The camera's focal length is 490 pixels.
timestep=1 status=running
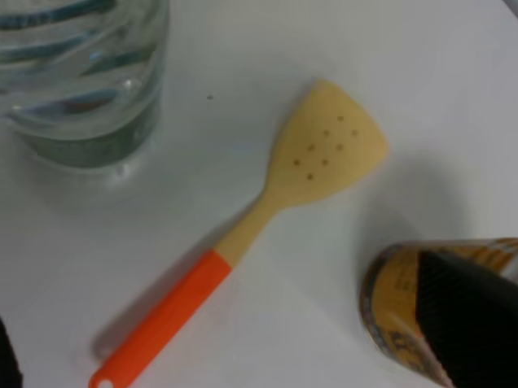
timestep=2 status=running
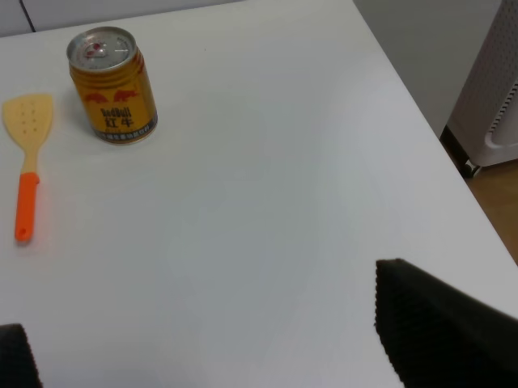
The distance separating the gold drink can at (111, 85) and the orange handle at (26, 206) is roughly 121 millimeters.
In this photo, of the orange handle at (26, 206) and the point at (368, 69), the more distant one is the point at (368, 69).
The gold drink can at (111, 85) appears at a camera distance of 403 millimeters.
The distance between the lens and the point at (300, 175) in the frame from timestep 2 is 429 millimeters.
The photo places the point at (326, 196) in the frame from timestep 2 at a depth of 414 millimeters.
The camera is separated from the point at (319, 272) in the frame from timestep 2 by 371 millimeters.
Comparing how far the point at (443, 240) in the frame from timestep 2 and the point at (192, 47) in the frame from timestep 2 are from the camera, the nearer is the point at (443, 240) in the frame from timestep 2.
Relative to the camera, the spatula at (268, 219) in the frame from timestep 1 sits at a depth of 209 millimeters.
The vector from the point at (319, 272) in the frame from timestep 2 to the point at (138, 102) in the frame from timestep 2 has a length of 213 millimeters.
